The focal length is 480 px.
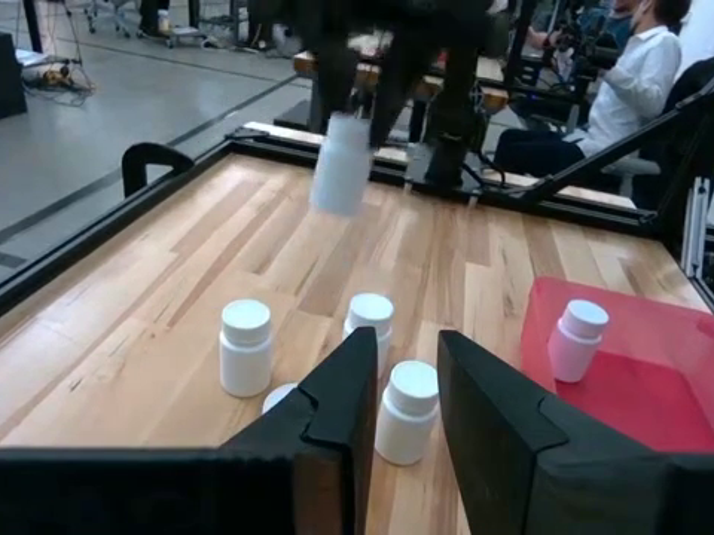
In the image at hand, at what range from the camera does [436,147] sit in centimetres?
76.7

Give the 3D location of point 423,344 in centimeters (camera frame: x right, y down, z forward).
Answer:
(6.5, 7.5, 47.0)

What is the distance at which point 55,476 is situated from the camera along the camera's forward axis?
1.37 inches

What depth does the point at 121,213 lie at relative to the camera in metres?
0.574

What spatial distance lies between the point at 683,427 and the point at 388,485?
27.8cm

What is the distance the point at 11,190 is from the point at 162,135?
3.373ft

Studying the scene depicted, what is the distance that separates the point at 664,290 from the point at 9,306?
74.0cm

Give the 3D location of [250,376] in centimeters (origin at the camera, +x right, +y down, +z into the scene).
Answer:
(-8.2, 8.5, 37.5)

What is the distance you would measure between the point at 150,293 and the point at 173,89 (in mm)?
4038

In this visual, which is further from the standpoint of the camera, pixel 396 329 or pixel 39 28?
pixel 39 28

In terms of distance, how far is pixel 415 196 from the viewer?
773 mm

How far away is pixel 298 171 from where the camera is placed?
79.8 cm

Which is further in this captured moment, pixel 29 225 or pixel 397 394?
pixel 29 225

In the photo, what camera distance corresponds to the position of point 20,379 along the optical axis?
370 mm

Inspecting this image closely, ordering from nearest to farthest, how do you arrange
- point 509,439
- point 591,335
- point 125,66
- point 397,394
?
point 509,439 < point 397,394 < point 591,335 < point 125,66

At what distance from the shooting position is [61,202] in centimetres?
224.7

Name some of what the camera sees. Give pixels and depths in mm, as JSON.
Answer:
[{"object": "white pill bottle", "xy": [341, 164], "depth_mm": 350}]

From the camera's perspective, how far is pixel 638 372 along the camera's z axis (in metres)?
0.472
